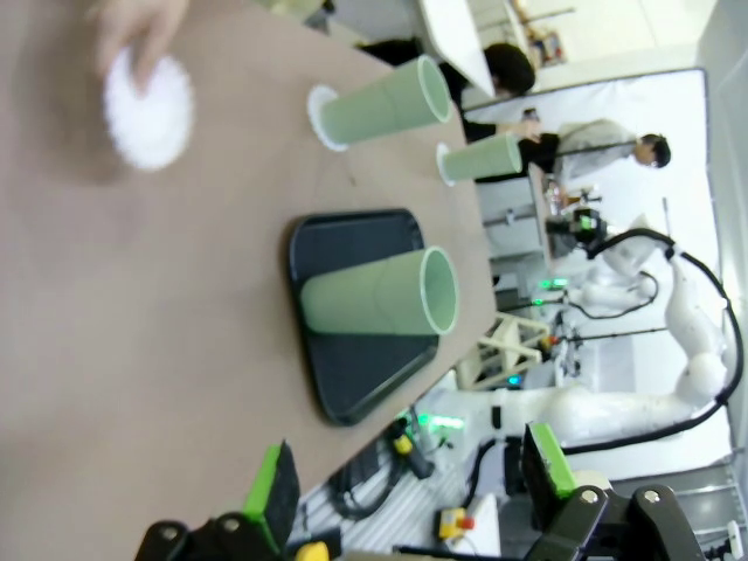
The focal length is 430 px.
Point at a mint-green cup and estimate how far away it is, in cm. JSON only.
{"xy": [401, 295], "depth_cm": 39.4}
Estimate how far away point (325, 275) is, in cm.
47.3
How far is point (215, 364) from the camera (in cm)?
37.1
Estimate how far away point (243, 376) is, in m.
0.397
